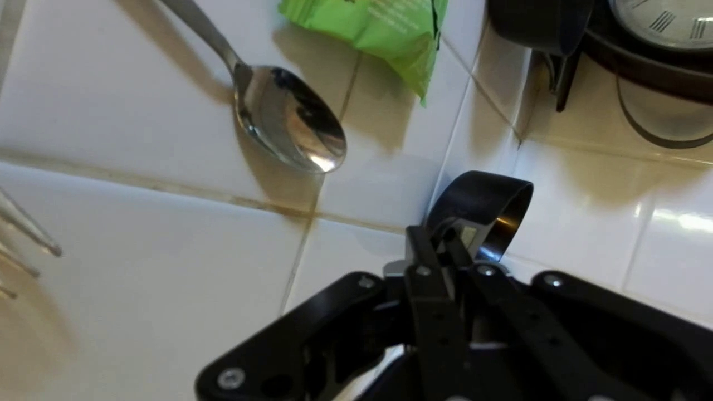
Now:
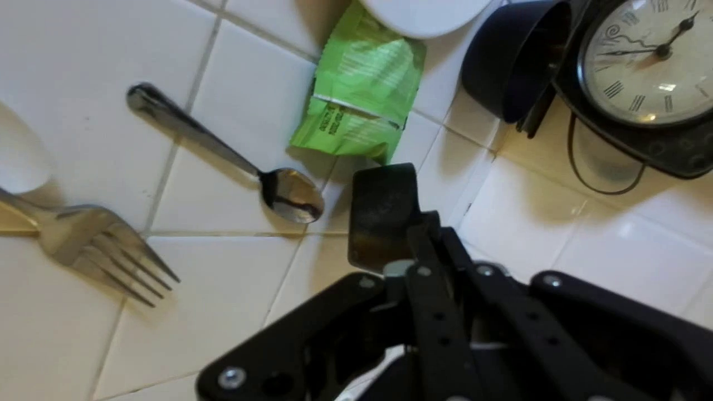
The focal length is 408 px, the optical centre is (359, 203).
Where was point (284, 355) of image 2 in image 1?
on the gripper
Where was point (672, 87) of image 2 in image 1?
out of view
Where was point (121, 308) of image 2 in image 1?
out of view
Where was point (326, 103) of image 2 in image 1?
out of view
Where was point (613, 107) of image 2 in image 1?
[667, 40]
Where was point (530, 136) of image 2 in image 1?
[560, 107]
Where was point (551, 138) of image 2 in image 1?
[589, 103]
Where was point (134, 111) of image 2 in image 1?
out of view
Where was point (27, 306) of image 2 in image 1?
out of view
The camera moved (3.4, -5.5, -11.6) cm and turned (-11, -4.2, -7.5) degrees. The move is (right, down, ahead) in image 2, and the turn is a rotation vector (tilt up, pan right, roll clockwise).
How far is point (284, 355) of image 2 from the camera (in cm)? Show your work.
In image 1: it moves with the camera, so can't triangulate
Depth: about 9.1 cm
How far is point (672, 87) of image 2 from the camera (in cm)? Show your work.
In image 1: out of view, so can't triangulate
Depth: about 35.3 cm
